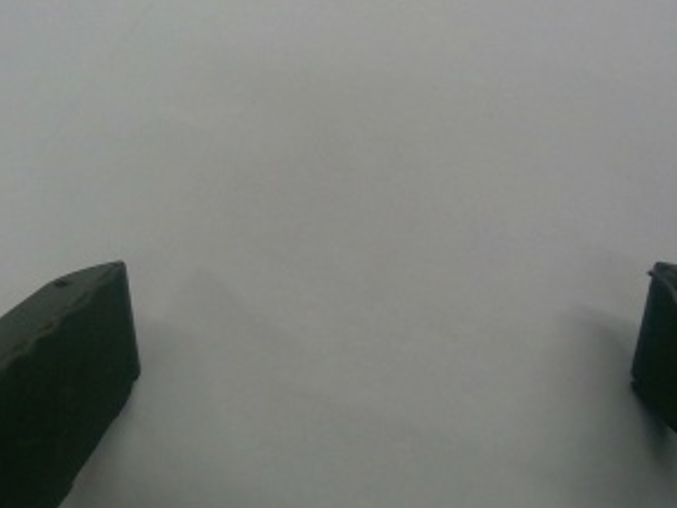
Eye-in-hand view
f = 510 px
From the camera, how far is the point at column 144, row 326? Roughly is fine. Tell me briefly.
The point at column 144, row 326 sits about 100 mm away.

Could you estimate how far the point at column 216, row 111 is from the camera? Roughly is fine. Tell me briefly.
Close to 122 mm.

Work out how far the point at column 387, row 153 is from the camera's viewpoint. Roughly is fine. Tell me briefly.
The camera is 117 mm from the point at column 387, row 153.

